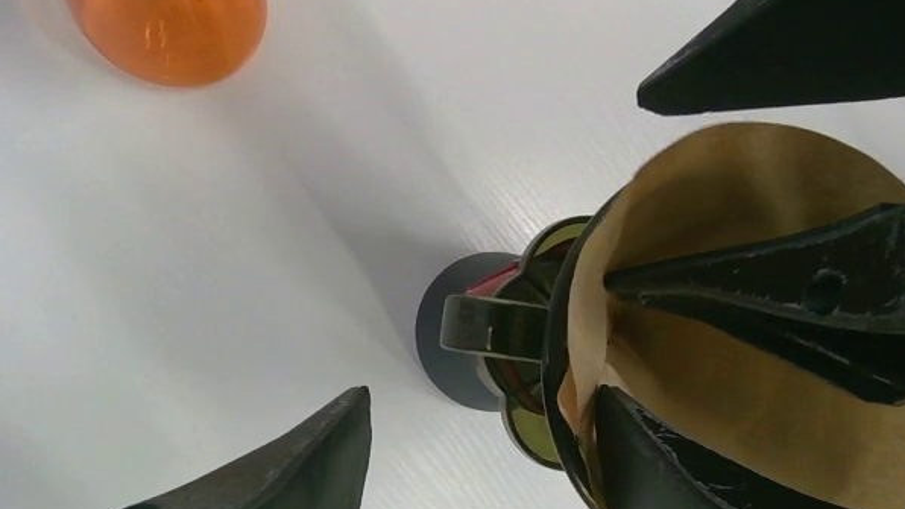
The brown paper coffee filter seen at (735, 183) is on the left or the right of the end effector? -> Right.
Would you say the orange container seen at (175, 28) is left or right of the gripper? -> Left.
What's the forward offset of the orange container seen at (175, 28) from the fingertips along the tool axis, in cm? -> 18.8 centimetres.
